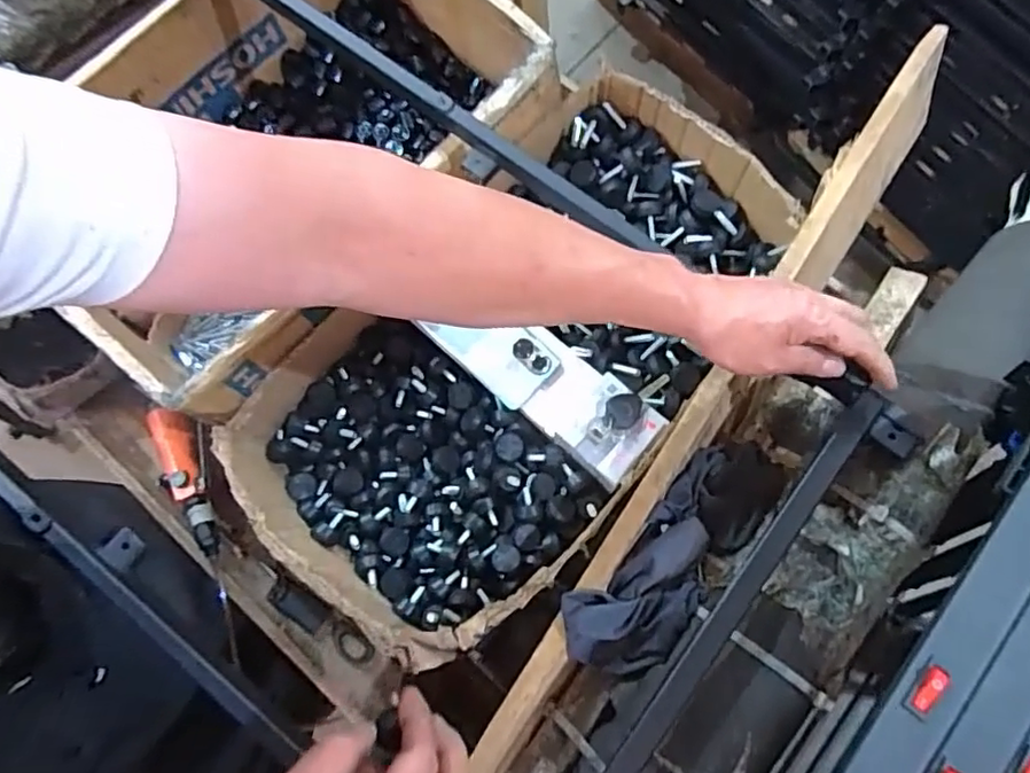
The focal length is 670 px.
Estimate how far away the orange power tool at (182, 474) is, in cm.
75.3
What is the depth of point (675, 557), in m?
0.534
